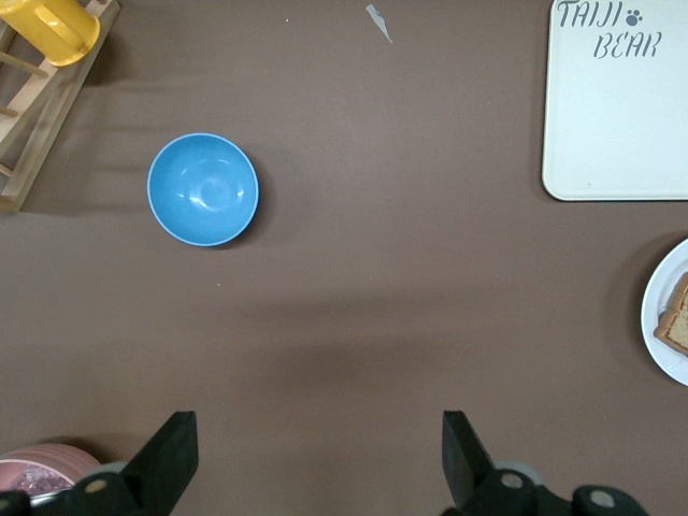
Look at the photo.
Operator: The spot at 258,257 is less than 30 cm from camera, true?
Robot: no
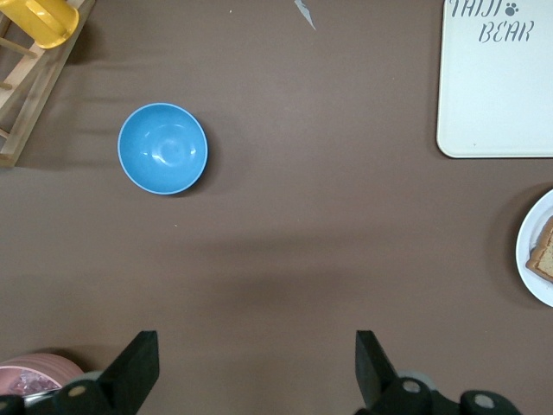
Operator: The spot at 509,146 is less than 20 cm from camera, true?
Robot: no
